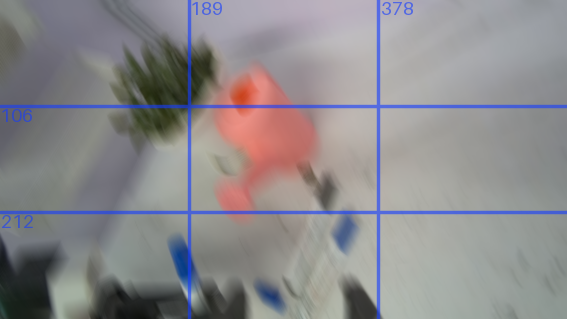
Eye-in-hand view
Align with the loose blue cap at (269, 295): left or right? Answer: left
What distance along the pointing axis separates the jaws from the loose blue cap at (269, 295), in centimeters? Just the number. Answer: 15.1
